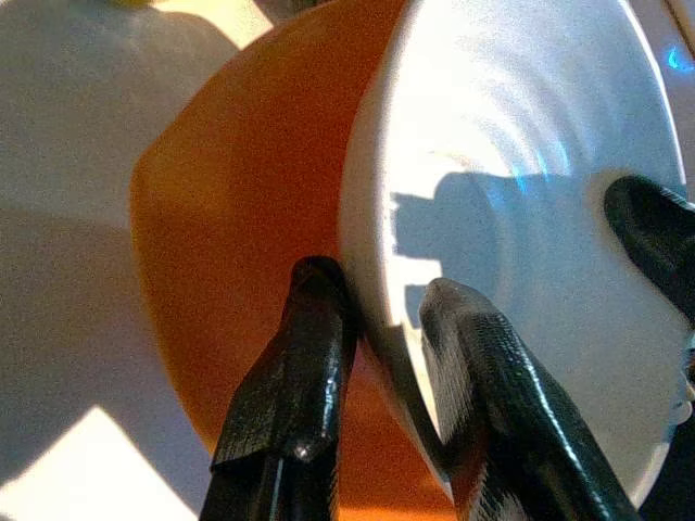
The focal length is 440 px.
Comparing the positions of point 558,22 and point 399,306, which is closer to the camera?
point 399,306

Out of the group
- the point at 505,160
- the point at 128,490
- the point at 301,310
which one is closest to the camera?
the point at 301,310

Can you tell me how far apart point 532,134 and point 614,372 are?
97mm

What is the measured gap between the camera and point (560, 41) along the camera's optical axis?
0.486 feet

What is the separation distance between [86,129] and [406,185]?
107mm

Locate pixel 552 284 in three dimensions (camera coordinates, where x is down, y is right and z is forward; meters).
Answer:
(0.009, 0.082, 0.178)

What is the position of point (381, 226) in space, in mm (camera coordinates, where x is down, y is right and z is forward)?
(-6, 6, 78)

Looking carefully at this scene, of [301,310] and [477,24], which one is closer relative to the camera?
[301,310]

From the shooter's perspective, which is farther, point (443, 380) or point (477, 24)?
point (477, 24)

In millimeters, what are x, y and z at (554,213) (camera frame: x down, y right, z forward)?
(-20, 83, 178)

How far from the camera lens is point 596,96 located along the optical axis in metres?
0.16

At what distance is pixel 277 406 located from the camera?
6.1cm

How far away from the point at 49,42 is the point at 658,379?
0.809 ft

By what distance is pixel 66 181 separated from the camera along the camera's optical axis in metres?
0.13

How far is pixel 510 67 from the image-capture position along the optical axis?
151 millimetres

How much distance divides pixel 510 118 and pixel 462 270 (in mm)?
60

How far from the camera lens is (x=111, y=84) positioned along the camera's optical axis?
0.521ft

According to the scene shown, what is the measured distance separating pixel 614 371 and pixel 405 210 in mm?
103

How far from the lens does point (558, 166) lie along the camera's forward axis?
17.5 centimetres

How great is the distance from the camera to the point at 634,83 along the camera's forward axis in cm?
16.0

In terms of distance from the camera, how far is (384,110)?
0.248 feet

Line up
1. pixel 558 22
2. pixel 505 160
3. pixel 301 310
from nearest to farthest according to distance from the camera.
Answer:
pixel 301 310 → pixel 558 22 → pixel 505 160

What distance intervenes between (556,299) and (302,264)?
12.7cm
